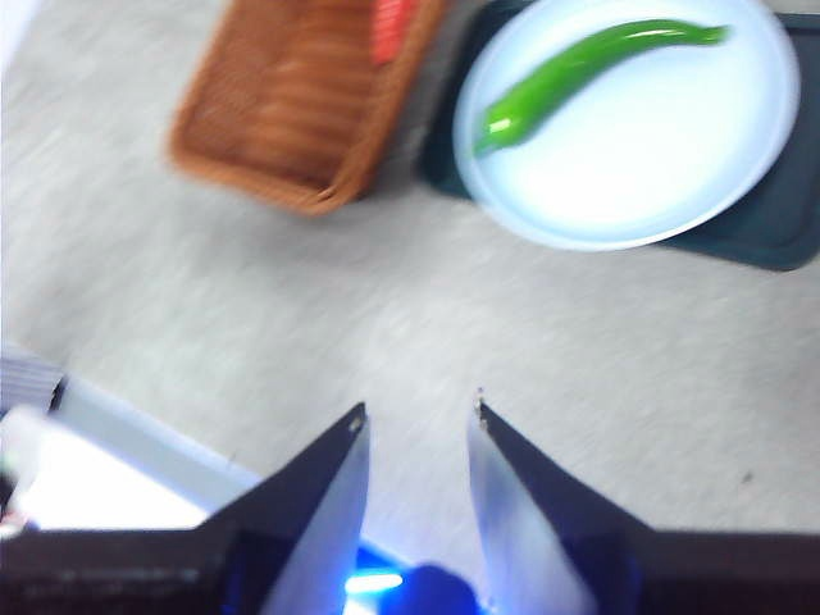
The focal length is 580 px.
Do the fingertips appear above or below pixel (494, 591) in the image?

above

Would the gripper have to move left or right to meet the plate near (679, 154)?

right

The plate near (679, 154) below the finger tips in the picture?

no

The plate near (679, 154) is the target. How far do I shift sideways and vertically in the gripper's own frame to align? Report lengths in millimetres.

right 163mm / up 29mm

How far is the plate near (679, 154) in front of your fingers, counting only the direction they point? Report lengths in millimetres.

258mm

